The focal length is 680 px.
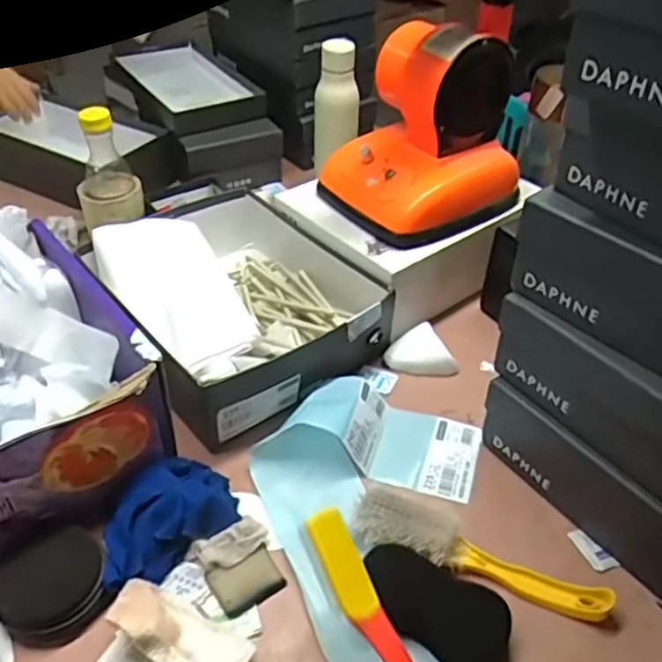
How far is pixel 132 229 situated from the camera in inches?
32.76

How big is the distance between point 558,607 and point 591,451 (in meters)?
0.137

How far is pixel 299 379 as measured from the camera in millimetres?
719

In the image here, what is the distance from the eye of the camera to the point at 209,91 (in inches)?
45.59

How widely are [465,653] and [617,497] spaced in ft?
0.610

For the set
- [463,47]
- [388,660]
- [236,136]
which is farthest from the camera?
[236,136]

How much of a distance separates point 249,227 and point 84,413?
55.2 centimetres

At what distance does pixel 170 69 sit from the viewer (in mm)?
1206

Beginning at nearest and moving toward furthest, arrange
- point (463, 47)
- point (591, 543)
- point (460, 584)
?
point (460, 584) → point (591, 543) → point (463, 47)

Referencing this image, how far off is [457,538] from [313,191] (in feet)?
1.540

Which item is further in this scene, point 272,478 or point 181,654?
point 272,478

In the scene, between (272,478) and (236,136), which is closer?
(272,478)

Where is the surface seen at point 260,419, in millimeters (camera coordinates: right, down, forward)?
(-73, 92, 706)

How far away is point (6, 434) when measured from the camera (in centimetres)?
57.4

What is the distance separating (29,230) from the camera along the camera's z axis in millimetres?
743

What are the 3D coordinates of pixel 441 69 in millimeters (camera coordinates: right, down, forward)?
(120, -283, 740)

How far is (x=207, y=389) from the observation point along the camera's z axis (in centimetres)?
65.2

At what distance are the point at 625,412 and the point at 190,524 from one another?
0.383 meters

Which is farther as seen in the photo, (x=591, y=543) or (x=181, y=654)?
(x=591, y=543)

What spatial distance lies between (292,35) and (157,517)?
0.735 meters

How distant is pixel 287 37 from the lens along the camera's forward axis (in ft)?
3.325

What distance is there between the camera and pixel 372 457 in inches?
27.57

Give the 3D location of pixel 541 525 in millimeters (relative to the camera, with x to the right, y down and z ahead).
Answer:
(202, 186, 652)
